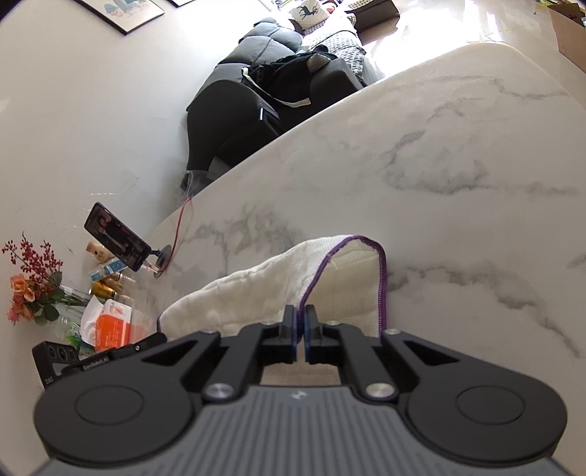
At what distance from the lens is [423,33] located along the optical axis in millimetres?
1686

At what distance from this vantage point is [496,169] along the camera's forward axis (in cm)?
18.7

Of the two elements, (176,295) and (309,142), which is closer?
(309,142)

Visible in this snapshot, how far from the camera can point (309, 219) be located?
12.37 inches

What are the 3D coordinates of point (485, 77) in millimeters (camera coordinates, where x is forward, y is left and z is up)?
(226, -220, 201)

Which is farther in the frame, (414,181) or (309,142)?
(309,142)

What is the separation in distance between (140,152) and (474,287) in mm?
1282

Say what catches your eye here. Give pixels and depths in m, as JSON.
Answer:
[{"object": "dark sofa", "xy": [219, 113], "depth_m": 1.045}, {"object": "orange packet", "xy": [110, 322], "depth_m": 0.512}]

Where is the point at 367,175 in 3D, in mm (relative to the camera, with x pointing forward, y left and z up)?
(286, -71, 75)

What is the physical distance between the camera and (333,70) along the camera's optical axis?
0.957 m

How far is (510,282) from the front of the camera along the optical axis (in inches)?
5.87

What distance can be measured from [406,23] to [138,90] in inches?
100.60

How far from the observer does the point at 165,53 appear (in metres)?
1.216

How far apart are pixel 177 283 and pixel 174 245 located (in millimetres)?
117

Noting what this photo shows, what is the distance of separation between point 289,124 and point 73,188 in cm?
92.7

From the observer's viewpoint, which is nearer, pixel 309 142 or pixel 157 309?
pixel 309 142

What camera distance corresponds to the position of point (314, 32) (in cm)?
210.7

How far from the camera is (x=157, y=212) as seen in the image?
1043 mm
